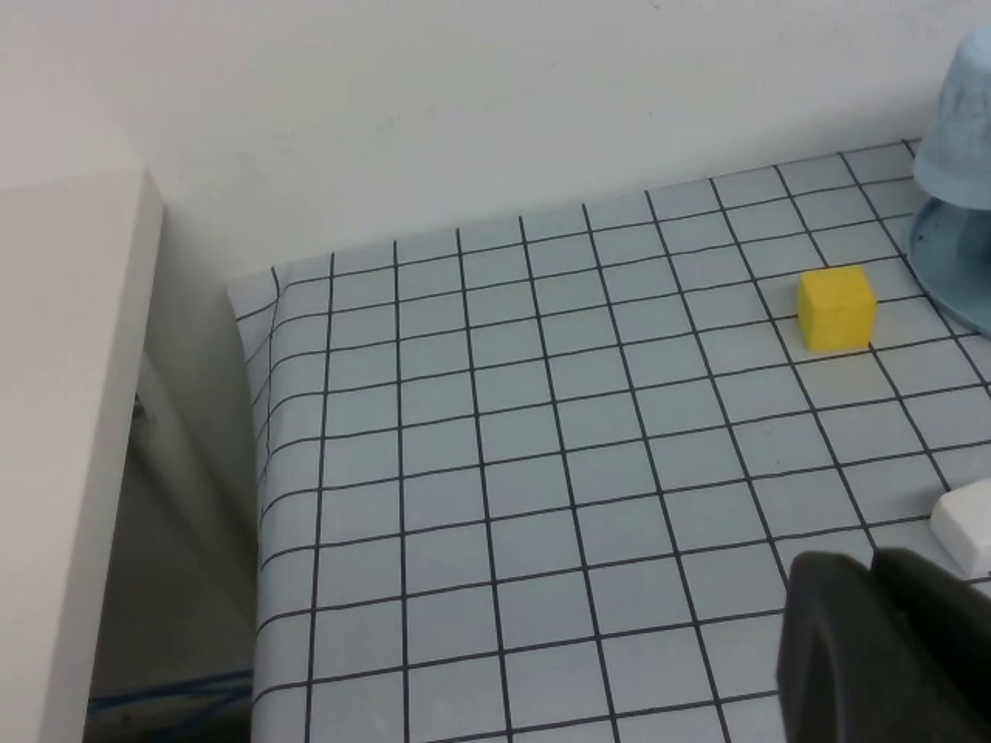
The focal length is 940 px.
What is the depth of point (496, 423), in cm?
58.8
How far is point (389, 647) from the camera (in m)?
0.489
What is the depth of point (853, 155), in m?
0.729
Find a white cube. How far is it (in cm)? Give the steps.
Position in the image: (962, 514)
Endpoints: (960, 488), (960, 567)
Size in the image = 567 - 488 = 79 px
True size ≈ 3.9 cm
Depth = focal length * true size / size in the image = 940 * 3.9 / 79 = 46.4 cm
